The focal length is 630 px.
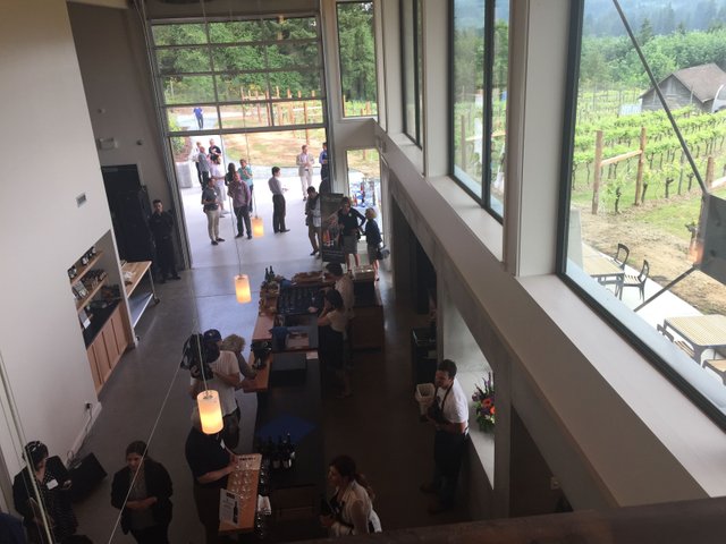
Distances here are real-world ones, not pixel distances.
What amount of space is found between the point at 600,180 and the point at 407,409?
4.91 meters

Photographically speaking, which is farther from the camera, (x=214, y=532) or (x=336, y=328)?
(x=336, y=328)

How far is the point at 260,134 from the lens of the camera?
13.5m

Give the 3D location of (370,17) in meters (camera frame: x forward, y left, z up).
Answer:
(12.50, -0.15, 5.04)

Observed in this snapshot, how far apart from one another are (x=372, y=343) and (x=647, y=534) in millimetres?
8536

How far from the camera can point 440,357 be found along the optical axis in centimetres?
684

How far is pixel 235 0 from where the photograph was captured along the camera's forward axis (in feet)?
40.1

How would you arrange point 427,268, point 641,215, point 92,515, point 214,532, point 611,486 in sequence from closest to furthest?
point 611,486, point 641,215, point 214,532, point 92,515, point 427,268

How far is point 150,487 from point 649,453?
393cm

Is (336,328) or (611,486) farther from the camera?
(336,328)

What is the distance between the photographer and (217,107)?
42.2 feet

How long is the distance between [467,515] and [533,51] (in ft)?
14.0

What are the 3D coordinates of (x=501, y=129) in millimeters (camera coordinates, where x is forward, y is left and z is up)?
(4934, -1086, 1112)

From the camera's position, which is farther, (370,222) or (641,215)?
(370,222)

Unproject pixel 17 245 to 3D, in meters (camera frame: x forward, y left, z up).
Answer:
(6.37, 3.48, 0.27)

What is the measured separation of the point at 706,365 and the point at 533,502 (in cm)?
236

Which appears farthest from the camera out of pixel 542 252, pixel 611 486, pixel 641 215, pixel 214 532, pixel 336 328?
pixel 336 328

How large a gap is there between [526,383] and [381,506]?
2.99m

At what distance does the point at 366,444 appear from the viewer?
7.05 metres

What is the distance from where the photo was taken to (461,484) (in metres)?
6.26

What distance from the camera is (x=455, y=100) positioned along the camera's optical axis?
21.2 ft

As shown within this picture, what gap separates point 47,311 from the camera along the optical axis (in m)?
6.90

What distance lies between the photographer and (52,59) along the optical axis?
7.64 meters
